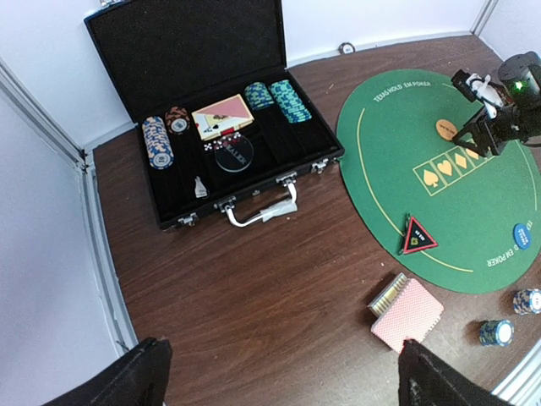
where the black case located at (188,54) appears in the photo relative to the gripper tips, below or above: above
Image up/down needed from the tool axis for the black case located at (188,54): up
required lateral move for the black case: left
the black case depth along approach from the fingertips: 396 mm
